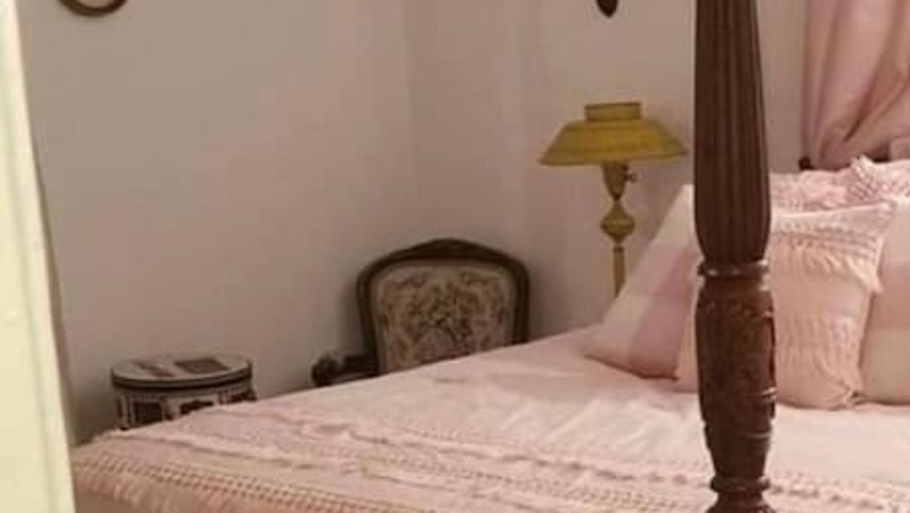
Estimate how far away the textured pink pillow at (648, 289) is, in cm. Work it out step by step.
Opposite edges: (691, 187), (589, 351)
Physical size ≈ 35.2 cm
Size in the image = √((691 - 589)² + (351 - 187)²) = 193 px
Focal length ≈ 2040 px
Depth = focal length × physical size / size in the image = 2040 × 35.2 / 193 = 372.1 cm
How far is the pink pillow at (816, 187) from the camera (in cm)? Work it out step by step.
Opposite edges: (771, 189), (850, 188)
Physical size ≈ 14.8 cm
Size in the image = √((850 - 771)² + (189 - 188)²) = 79 px
Depth = focal length × physical size / size in the image = 2040 × 14.8 / 79 = 382.2 cm
